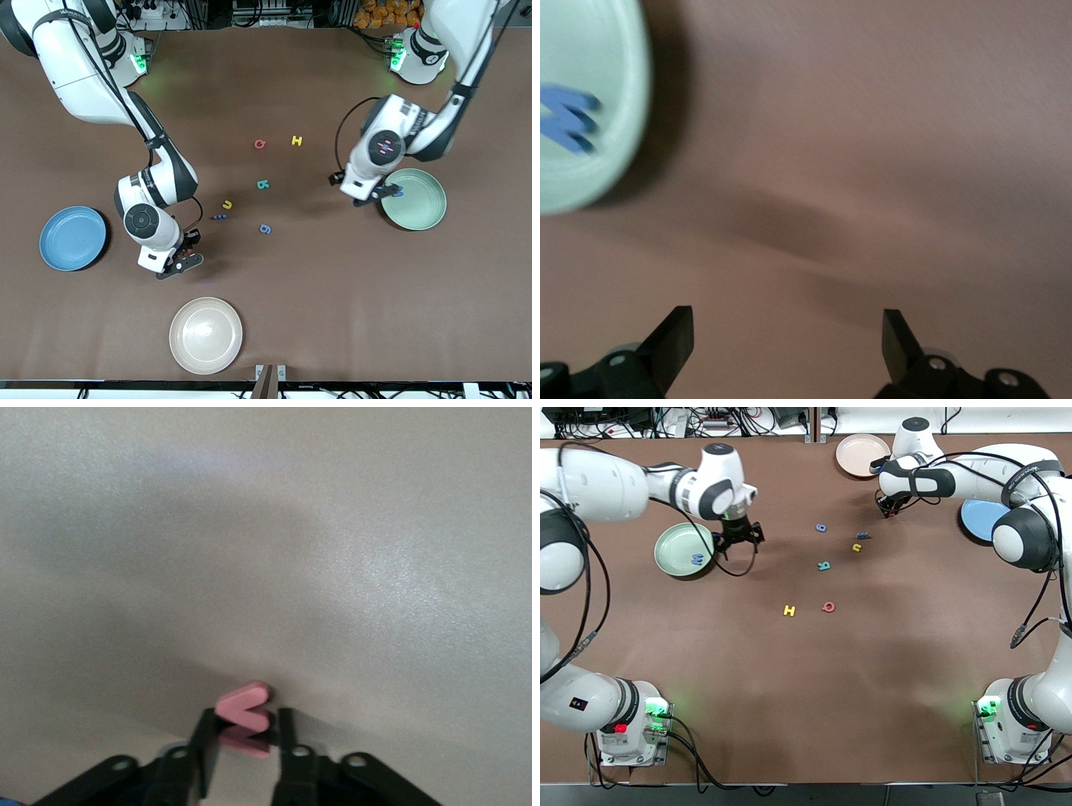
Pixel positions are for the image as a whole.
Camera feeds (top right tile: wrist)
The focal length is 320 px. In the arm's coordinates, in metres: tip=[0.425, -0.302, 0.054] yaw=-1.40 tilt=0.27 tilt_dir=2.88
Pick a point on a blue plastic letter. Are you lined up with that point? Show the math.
Blue plastic letter: pixel (569, 121)
Where the gripper would land: (803, 263)
Offset right in the picture ≈ -0.138 m
Offset up in the picture ≈ 0.099 m
Picture right, in the arm's axes = (cos(yaw), sin(yaw)) = (cos(-1.40), sin(-1.40)) = (0.170, -0.985)
Picture up, in the arm's axes = (-sin(yaw), cos(yaw)) = (0.985, 0.170)
Move = offset right × picture right + offset up × picture up = -0.138 × (0.170, -0.985) + 0.099 × (0.985, 0.170) = (0.074, 0.153) m
Target = tip + move = (0.425, -0.302) + (0.074, 0.153) = (0.499, -0.149) m
Distance to move = √(0.074² + 0.153²) = 0.170 m
Lined up (within 0.02 m)? 0.170 ≥ 0.02, so no
